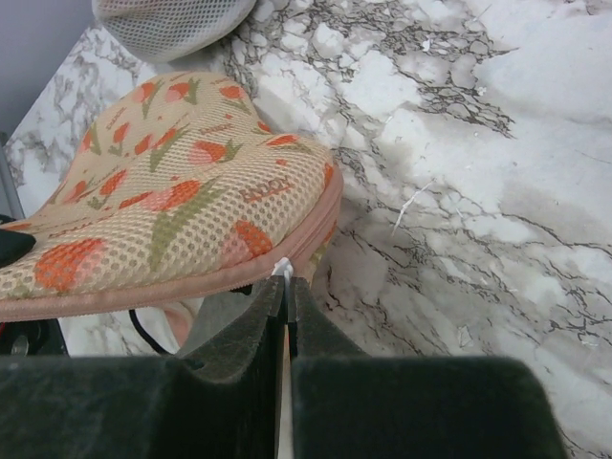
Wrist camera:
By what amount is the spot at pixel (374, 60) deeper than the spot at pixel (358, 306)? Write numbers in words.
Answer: Forty-four millimetres
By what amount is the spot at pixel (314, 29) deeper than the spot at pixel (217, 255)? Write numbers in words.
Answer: One hundred ninety-four millimetres
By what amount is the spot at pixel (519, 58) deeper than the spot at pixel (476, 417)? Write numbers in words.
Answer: Two hundred fourteen millimetres
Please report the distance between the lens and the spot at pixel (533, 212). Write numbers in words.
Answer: Two hundred nineteen millimetres
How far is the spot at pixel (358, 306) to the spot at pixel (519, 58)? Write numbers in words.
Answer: One hundred seventy-seven millimetres
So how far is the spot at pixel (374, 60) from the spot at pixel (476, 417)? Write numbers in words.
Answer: Three hundred three millimetres
